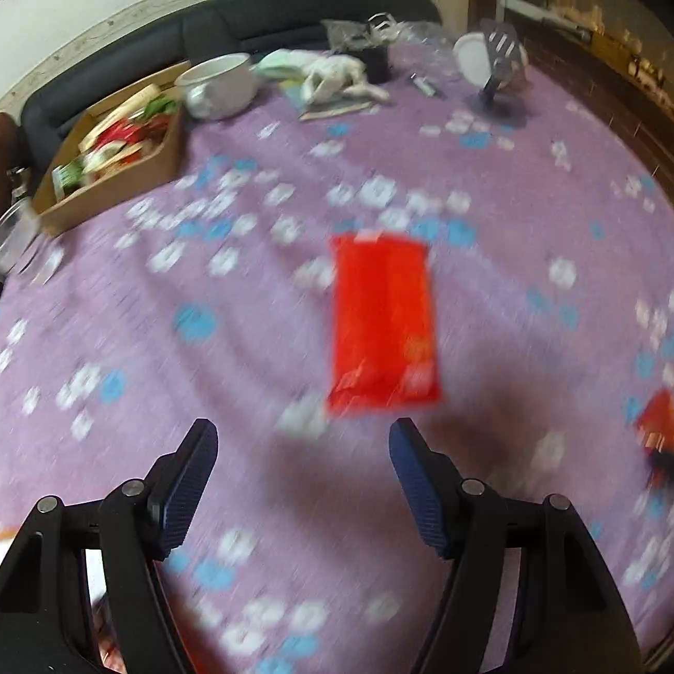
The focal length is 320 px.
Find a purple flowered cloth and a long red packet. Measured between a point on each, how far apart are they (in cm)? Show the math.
Purple flowered cloth: pixel (266, 336), depth ≈ 19.1 cm
Long red packet: pixel (383, 321), depth ≈ 17.2 cm
Gap in the image plane ≈ 6.6 cm
Depth gap = 19.1 − 17.2 = 1.9 cm
Total distance = √(gap in the image plane² + depth gap²) = √(6.6² + 1.9²) = 6.9 cm
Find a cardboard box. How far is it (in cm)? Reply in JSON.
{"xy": [111, 181], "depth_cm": 24.3}
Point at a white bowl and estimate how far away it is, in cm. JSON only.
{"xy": [220, 82], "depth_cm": 25.1}
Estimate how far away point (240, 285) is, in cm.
20.6
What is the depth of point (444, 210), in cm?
20.7
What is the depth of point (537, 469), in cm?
13.9
